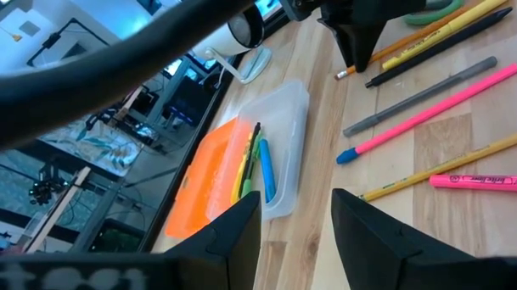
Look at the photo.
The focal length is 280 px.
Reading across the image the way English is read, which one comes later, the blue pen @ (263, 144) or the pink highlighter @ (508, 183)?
the pink highlighter

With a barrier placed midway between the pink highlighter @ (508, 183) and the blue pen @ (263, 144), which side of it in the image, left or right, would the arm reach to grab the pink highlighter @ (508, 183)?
right

